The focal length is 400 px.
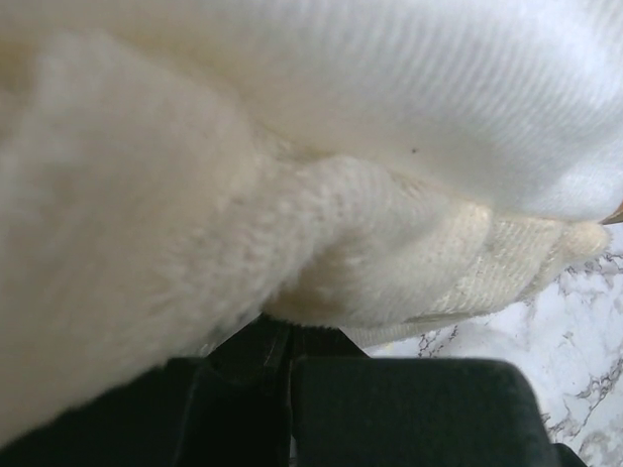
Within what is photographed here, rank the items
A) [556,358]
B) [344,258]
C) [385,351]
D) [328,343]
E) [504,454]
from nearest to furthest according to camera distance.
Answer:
[504,454]
[344,258]
[328,343]
[385,351]
[556,358]

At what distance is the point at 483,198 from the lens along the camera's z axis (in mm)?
62

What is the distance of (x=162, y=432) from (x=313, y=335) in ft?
0.210

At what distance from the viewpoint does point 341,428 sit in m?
0.029

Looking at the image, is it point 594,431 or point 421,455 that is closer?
point 421,455

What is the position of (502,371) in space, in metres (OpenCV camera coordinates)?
(0.016, 0.012, 0.033)

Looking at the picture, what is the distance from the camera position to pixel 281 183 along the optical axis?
0.046 meters

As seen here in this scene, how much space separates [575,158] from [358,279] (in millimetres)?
41

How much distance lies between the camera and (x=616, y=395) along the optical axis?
342 millimetres

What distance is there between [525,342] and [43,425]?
0.325 meters

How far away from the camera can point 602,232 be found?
87 mm

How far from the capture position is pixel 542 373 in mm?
296

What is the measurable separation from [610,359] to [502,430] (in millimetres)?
417

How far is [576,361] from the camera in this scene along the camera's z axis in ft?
1.047

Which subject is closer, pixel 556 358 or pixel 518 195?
pixel 518 195

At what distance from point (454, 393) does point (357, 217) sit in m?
0.023

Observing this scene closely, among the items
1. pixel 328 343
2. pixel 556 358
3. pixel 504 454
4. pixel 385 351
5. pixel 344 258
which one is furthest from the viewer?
pixel 556 358

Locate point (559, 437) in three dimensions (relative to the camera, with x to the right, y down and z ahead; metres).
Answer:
(0.192, 0.158, 0.297)

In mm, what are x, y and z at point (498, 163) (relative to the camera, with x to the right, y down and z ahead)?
(26, -10, 55)

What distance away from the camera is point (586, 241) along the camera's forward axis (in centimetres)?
8.5

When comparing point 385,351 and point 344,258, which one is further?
point 385,351

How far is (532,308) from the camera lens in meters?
0.300
